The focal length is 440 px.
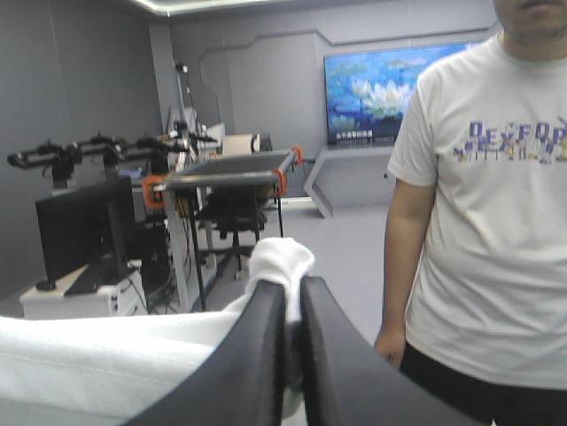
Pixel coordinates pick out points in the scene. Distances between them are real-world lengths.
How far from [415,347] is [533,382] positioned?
20.8 centimetres

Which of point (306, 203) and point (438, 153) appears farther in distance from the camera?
point (306, 203)

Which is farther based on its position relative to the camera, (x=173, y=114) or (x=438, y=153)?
(x=173, y=114)

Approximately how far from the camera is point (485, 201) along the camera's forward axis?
737mm

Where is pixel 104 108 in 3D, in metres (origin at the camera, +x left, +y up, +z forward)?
(1.796, 0.845, 4.450)

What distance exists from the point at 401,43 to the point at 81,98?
347.2 centimetres

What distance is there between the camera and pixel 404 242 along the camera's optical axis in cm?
86.6

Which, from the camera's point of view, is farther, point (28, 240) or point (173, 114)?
point (173, 114)

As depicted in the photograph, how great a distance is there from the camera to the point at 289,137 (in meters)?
5.508

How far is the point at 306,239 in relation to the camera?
4353 millimetres

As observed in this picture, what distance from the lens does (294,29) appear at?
5253 mm

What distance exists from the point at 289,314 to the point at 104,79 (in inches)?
191.12

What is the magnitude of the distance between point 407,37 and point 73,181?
3.934 meters

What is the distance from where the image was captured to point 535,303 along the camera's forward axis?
2.417 ft

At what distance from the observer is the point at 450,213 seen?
794mm

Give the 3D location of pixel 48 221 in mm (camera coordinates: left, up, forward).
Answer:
(977, -121, 1839)

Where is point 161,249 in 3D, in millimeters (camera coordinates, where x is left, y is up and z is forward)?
(798, -378, 2891)

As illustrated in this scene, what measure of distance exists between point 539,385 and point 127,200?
2004mm

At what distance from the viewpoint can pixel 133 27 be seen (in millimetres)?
5072

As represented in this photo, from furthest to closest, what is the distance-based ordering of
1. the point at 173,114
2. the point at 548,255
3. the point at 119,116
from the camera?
the point at 173,114 → the point at 119,116 → the point at 548,255

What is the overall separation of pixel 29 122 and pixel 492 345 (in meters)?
3.603

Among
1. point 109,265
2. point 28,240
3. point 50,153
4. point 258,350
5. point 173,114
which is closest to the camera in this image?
point 258,350

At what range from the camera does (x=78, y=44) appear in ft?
13.350
